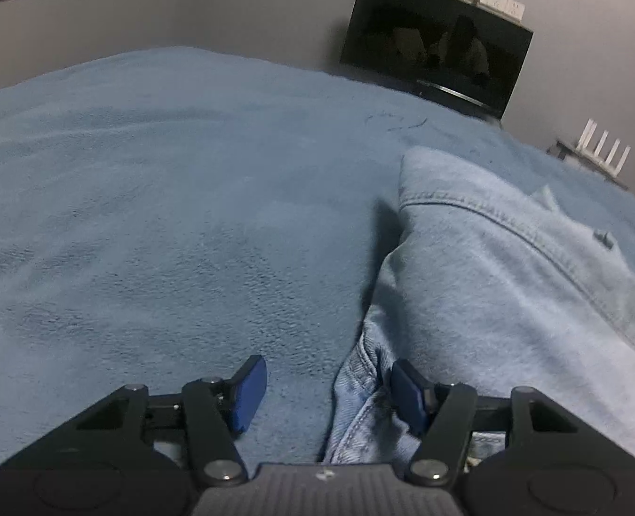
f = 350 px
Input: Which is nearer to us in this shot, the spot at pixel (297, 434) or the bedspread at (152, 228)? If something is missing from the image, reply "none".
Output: the spot at pixel (297, 434)
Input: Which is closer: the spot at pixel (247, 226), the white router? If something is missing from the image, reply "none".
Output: the spot at pixel (247, 226)
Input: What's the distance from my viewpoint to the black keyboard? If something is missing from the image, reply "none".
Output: none
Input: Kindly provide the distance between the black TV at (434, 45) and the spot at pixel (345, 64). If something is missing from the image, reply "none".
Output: approximately 38.8 cm
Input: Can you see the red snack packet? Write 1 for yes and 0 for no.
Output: 0
